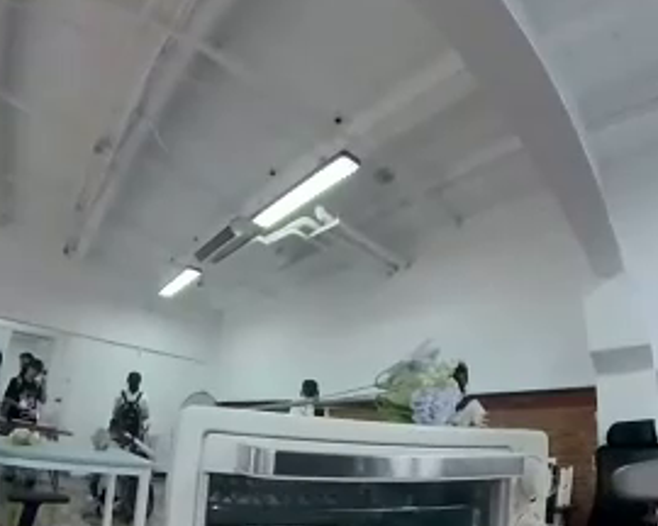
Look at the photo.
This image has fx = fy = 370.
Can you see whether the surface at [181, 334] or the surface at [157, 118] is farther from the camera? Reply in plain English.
Farther: the surface at [181, 334]
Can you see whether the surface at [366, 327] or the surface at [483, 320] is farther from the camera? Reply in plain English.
Farther: the surface at [366, 327]
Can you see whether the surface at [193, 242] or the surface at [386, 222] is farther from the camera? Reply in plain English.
Farther: the surface at [193, 242]
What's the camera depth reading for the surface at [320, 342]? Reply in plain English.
That's 4.62 m.
